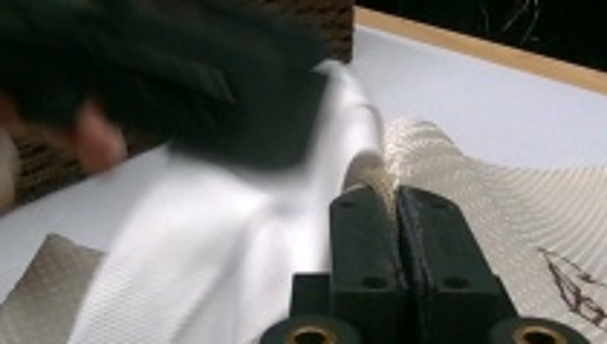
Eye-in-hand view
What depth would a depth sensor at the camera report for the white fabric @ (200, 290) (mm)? 140 millimetres
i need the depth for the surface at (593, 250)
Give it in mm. 293 millimetres
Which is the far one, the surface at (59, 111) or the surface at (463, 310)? The surface at (59, 111)
